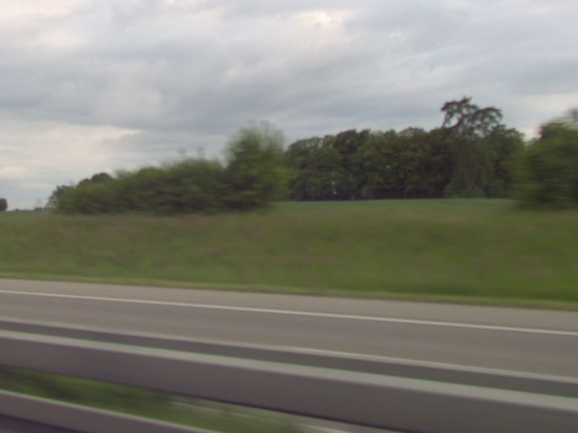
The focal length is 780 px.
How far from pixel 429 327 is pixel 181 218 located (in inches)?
922

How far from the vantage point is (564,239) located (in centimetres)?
2387

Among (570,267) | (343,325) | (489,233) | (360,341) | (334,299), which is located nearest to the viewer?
(360,341)

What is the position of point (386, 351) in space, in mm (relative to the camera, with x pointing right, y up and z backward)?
(1280, -1808, -11320)

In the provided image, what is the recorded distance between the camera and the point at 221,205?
117 ft

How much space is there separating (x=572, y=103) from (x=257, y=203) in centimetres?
1248

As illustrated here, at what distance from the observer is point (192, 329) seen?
535 inches

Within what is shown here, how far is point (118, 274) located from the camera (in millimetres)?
26419

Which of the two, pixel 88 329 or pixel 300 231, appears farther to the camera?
pixel 300 231

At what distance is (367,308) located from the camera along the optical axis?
1694 cm

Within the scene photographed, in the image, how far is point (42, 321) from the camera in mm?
14353

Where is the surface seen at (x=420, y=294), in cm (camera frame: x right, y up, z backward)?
(307, -184, -2025)

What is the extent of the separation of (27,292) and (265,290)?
20.7 feet

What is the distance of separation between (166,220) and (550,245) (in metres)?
15.6

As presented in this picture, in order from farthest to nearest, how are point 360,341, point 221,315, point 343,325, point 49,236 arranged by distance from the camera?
1. point 49,236
2. point 221,315
3. point 343,325
4. point 360,341

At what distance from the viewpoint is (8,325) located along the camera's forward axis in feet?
44.6

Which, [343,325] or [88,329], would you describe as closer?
[88,329]

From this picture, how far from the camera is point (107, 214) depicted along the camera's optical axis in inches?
1544

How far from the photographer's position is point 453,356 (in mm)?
11076

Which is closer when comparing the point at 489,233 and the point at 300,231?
the point at 489,233

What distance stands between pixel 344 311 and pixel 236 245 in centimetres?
1268

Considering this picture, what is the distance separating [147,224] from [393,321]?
20.0m

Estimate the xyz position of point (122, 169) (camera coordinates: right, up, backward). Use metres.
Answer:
(-8.51, 2.32, -39.47)
